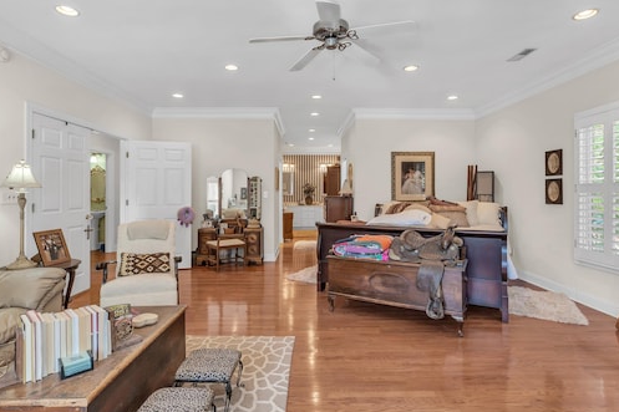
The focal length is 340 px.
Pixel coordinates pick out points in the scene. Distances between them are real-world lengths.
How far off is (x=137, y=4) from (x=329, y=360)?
10.7 feet

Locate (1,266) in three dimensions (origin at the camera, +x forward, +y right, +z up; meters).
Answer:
(3.21, -2.88, -0.56)

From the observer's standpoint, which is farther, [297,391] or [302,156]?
[302,156]

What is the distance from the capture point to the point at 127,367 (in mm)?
1718

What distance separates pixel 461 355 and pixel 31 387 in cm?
283

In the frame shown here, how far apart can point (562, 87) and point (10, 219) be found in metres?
6.46

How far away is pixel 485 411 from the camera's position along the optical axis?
7.07 ft

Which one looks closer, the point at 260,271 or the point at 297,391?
the point at 297,391

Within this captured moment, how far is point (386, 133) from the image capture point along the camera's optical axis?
6336 millimetres

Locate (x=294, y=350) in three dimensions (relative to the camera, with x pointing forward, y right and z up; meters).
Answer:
(2.95, -0.13, -1.21)

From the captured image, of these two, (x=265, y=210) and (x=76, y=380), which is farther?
(x=265, y=210)

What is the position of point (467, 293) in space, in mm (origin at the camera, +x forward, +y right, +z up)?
(3712, 1674, -916)

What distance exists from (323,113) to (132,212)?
387 cm

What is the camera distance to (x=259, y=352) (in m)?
2.89

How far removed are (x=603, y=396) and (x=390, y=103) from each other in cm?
474

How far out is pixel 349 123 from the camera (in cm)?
709

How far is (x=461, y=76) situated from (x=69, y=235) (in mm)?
5403

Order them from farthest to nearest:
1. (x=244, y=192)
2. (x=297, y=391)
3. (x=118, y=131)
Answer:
(x=244, y=192) → (x=118, y=131) → (x=297, y=391)

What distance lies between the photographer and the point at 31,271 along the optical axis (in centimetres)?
263

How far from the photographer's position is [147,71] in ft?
14.1

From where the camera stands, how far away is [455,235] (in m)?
3.60

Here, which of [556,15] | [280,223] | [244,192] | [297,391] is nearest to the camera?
[297,391]

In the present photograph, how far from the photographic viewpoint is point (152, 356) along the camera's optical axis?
2.00 m
